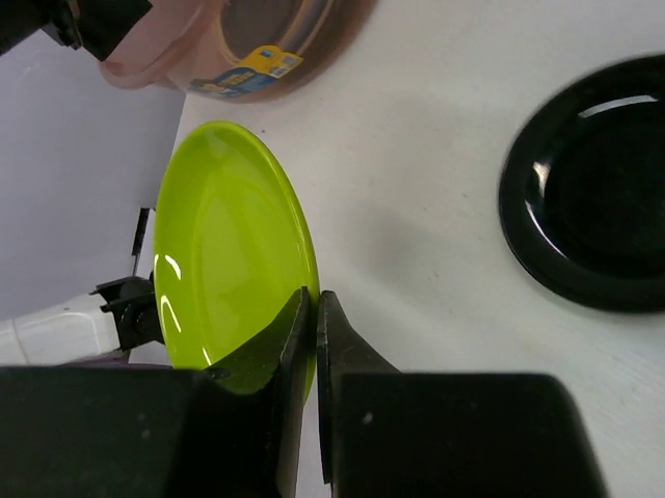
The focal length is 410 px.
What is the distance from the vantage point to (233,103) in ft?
1.72

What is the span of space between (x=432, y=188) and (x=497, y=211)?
61mm

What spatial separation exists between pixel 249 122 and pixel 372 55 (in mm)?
213

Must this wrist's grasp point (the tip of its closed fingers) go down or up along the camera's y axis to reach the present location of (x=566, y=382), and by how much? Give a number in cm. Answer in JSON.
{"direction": "down", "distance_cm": 6.7}

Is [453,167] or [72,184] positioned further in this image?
[72,184]

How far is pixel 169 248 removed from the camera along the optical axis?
0.24 meters

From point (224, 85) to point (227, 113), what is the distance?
6.07 inches

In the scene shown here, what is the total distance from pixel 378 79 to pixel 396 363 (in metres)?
0.27

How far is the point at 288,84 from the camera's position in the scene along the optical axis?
1.529ft

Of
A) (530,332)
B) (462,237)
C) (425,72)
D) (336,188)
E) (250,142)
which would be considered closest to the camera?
(250,142)

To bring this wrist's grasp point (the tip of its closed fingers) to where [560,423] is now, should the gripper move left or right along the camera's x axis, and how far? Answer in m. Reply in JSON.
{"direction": "right", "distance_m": 0.024}

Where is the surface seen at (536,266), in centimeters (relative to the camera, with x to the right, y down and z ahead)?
(13.9, 0.7, 27.6)

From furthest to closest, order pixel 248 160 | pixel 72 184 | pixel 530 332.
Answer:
pixel 72 184, pixel 530 332, pixel 248 160

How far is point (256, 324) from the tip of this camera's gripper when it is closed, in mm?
61

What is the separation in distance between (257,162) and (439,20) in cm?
26.8

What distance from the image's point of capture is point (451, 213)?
0.33 m

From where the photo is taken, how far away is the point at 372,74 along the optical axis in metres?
0.40

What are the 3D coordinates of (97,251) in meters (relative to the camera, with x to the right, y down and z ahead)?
(-0.433, -0.007, 0.741)

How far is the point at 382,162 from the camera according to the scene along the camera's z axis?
0.38m

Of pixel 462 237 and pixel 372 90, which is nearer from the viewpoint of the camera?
pixel 462 237

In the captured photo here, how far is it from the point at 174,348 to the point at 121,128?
1.909 feet

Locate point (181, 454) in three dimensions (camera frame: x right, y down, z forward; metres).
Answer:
(-0.012, 0.015, 0.031)

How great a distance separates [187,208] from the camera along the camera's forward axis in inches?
8.99

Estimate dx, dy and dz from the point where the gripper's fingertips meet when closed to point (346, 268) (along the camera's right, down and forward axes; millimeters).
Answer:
(20, -4, 260)

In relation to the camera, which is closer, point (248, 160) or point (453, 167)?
point (248, 160)

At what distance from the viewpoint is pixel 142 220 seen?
0.77 m

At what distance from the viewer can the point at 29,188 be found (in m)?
0.63
